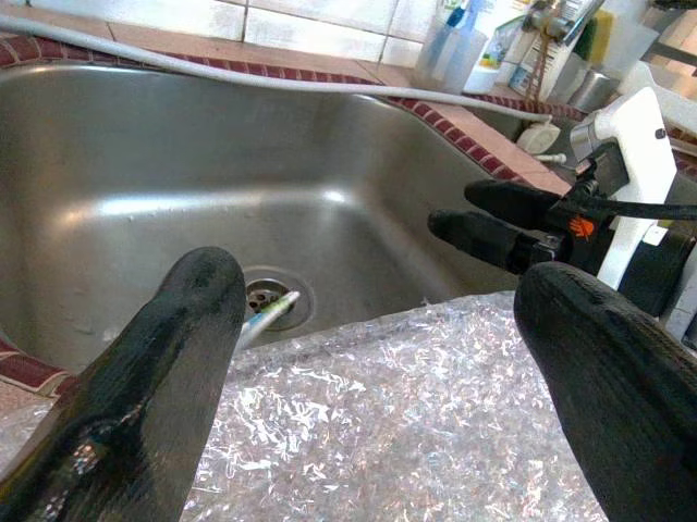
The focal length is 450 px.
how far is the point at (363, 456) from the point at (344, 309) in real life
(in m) 0.320 meters
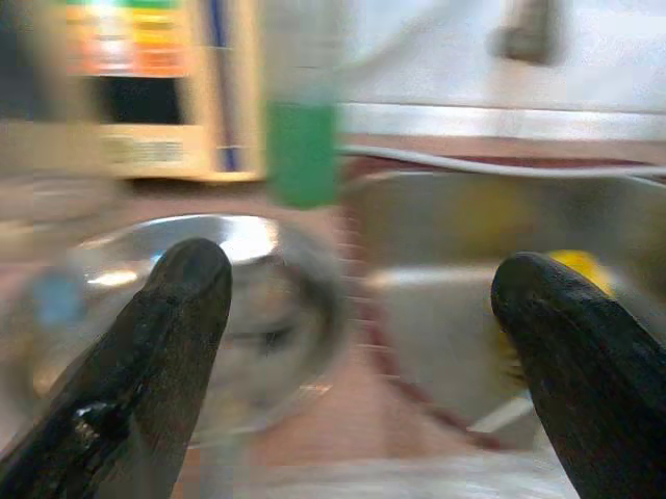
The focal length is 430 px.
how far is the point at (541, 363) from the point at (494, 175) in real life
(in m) 0.413 meters
